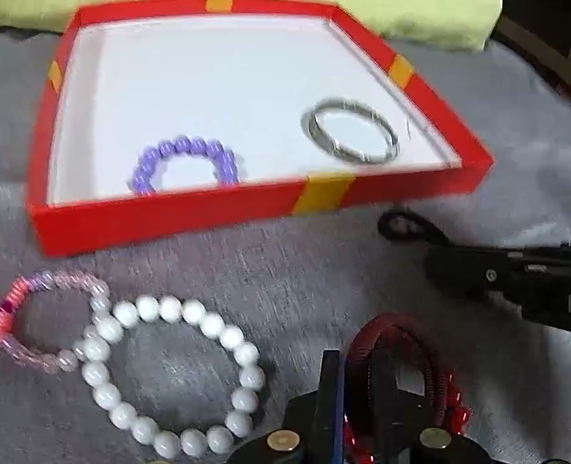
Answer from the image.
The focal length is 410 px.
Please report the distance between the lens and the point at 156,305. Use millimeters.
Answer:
151 millimetres
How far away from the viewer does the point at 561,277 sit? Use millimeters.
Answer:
104 millimetres
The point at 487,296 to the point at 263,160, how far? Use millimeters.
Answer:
144 millimetres
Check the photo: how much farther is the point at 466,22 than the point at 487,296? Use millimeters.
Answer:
256 millimetres
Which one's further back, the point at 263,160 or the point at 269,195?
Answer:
the point at 263,160
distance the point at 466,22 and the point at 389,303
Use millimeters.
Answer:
458 millimetres
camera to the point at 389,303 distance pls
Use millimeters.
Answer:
180 millimetres
